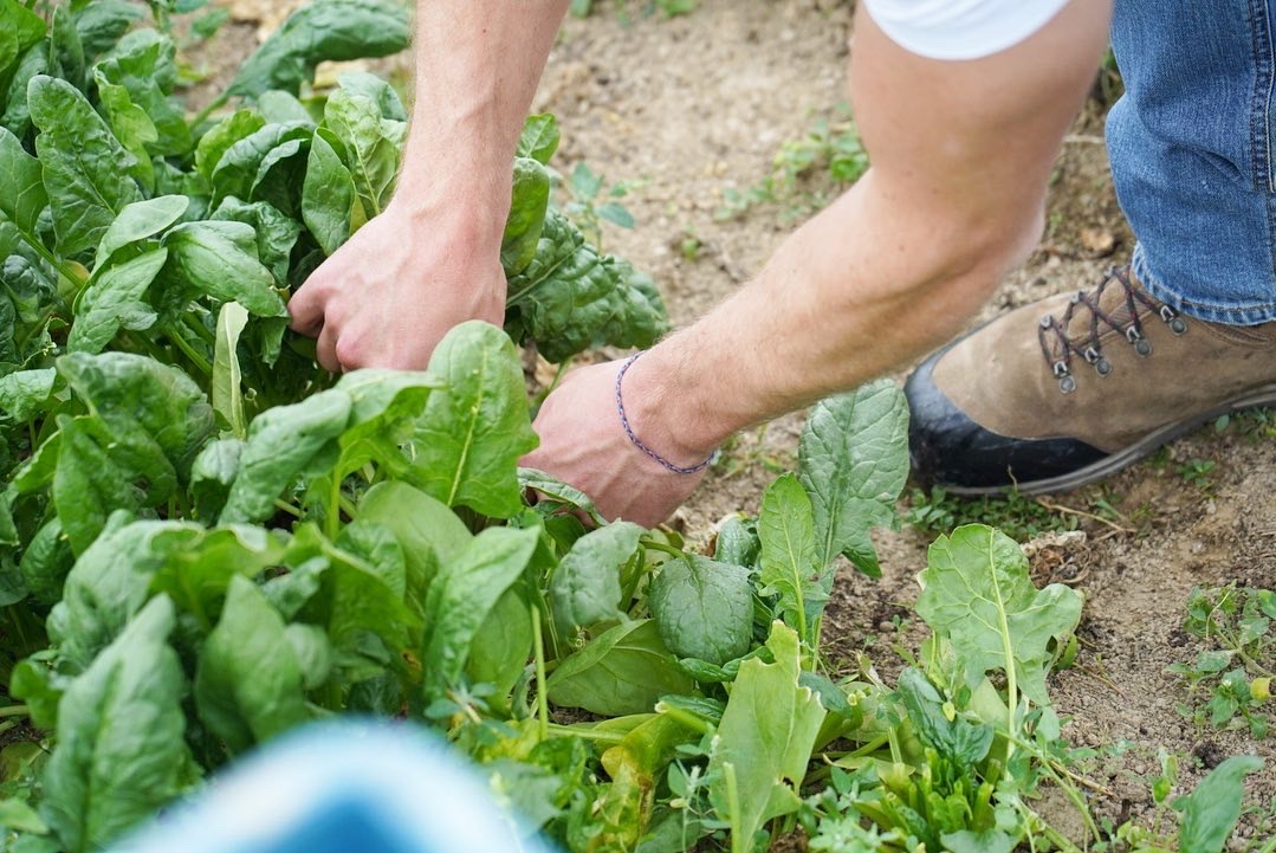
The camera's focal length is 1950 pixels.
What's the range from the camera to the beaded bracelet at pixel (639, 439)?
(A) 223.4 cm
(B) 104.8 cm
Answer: (B)
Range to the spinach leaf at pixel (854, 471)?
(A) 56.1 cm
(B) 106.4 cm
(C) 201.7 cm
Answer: (B)
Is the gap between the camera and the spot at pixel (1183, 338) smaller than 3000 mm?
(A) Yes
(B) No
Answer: (A)
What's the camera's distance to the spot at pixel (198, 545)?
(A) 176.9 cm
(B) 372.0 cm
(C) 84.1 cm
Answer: (C)
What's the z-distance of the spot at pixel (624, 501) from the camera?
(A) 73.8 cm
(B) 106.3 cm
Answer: (B)
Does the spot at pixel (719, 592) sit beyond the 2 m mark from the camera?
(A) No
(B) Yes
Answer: (A)
